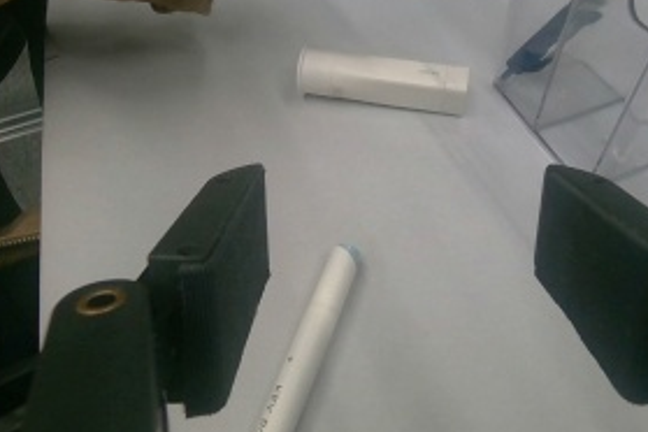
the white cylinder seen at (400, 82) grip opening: 1 inch
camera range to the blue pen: 9 inches
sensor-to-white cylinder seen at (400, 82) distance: 10 inches
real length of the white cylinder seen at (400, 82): 3 inches
